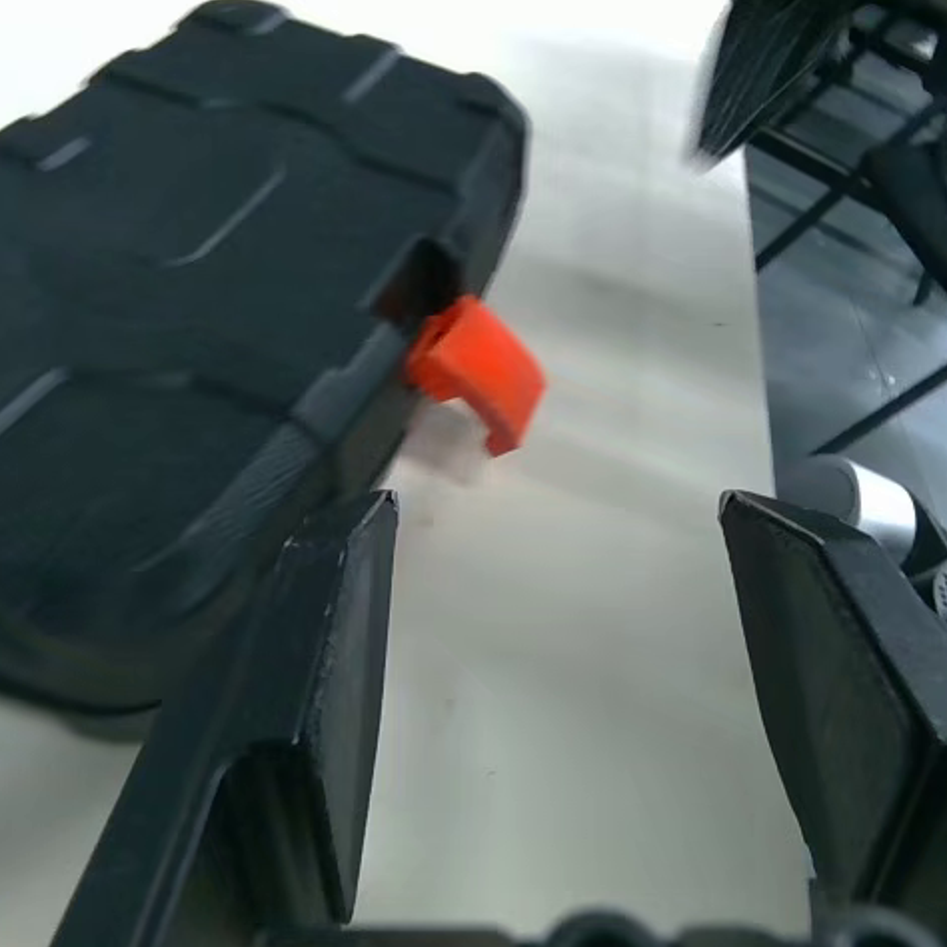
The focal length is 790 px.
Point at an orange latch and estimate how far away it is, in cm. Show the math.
Pixel: (464, 356)
Edges: (426, 323), (530, 417)
Size in the image = sqrt((530 - 426)^2 + (417 - 323)^2) = 140 px
Actual size: about 3.6 cm
Depth = focal length * actual size / size in the image = 790 * 3.6 / 140 = 20.3 cm
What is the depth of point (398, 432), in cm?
21.2
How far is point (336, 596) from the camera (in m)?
0.069
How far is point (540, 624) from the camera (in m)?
0.207
